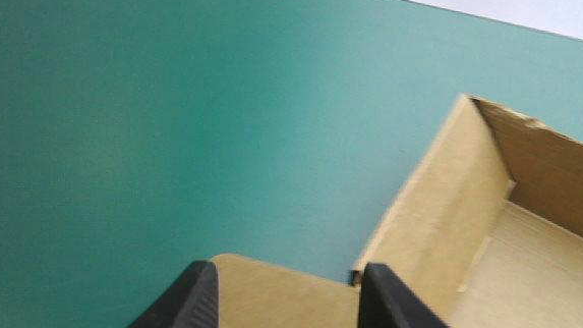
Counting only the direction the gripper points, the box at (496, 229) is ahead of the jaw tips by 28.8 cm.
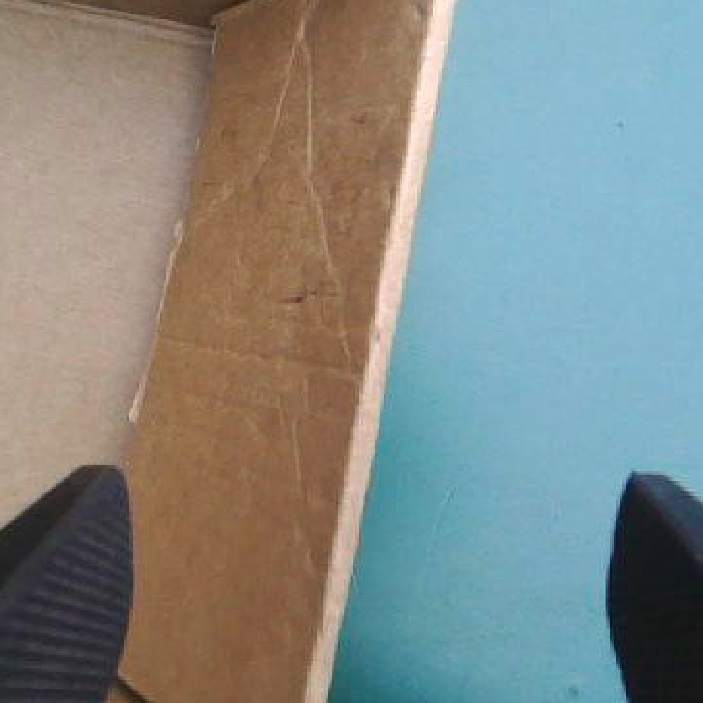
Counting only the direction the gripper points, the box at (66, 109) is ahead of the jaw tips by 18.1 cm.
